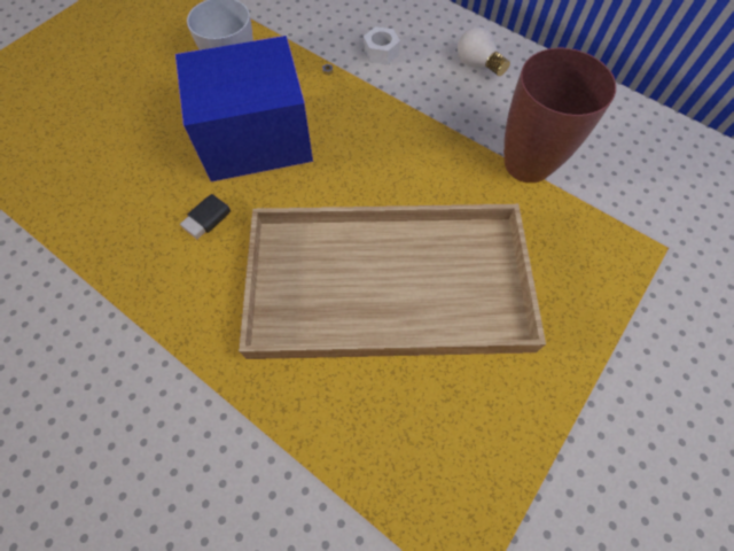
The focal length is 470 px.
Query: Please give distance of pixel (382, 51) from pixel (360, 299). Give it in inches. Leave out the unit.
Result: 10
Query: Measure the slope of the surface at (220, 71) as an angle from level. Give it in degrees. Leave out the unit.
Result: 0
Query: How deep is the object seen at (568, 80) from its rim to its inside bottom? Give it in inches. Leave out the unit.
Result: 4
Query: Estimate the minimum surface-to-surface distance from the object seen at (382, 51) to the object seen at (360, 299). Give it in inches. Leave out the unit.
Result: 7
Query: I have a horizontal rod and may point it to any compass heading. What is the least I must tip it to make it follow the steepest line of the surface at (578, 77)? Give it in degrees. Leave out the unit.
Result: 88
